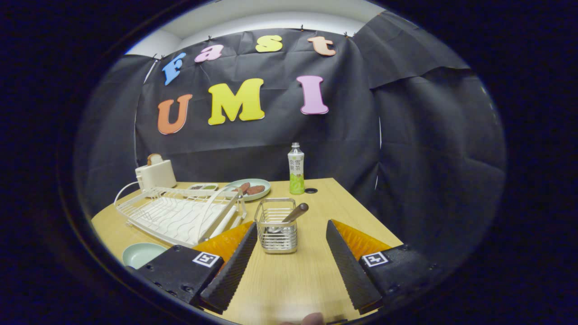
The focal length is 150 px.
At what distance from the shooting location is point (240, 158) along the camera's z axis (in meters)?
0.79

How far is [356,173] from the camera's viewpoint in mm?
851

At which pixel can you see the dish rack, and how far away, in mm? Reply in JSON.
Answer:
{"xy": [180, 214], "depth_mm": 323}

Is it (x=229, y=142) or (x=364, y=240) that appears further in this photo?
(x=229, y=142)

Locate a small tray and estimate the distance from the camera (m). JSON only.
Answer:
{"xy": [203, 186], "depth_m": 0.617}

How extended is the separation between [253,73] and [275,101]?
285 millimetres

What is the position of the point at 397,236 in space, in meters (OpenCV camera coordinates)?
(0.619, 0.482, 0.586)

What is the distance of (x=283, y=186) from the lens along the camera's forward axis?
24.15 inches

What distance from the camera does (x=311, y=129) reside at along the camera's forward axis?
793 millimetres

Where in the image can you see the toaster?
(155, 175)

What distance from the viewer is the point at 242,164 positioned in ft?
2.61

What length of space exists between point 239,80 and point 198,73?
366mm

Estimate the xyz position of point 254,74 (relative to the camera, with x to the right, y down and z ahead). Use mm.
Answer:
(-234, -641, 697)

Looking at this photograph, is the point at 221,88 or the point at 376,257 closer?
the point at 376,257

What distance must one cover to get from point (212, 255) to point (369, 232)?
1.071 ft

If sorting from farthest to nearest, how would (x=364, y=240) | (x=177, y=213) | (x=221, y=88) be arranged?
1. (x=221, y=88)
2. (x=177, y=213)
3. (x=364, y=240)

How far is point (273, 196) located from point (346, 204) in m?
0.26

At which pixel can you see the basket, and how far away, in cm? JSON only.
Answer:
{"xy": [276, 225], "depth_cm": 22.6}

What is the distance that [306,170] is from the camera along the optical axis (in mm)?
839

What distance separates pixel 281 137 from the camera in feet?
2.59

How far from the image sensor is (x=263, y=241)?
0.24 metres

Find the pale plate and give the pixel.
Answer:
(142, 253)
